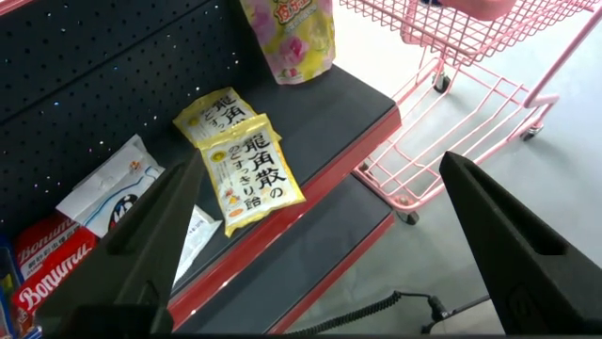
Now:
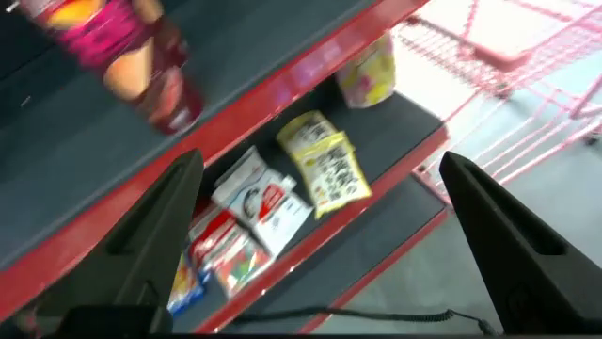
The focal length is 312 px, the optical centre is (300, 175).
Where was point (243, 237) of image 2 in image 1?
hidden
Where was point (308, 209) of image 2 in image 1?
[213, 224]
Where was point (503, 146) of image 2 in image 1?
[447, 142]
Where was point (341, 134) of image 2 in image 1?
[263, 117]
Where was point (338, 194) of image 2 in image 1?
[257, 200]
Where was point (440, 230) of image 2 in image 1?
[385, 238]
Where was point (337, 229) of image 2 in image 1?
[257, 250]
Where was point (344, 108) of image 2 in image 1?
[269, 84]
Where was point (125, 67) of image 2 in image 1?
out of view
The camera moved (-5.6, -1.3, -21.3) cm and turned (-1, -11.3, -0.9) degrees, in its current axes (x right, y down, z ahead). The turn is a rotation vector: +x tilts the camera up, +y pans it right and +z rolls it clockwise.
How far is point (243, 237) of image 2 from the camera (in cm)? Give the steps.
Same point in image 1: hidden, so can't triangulate
Depth by eye: about 69.8 cm
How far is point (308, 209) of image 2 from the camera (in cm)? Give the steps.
Same point in image 1: (213, 224)
Lens distortion: small
Without the rotation = (213, 224) rotated by (1, 11.3, 0.9) degrees = (276, 216)
Disparity in x = 276 - 308 = -32 px
Pixels from centre = 276 - 300 = -24 px
Depth = (focal length * move right - pixels from centre * move ahead) / disparity = (312 * (-5.6) - (-24) * (-21.3)) / (-32) = (-1747.2 - 511.2) / (-32) = -2258.4 / (-32) = 70.6 cm
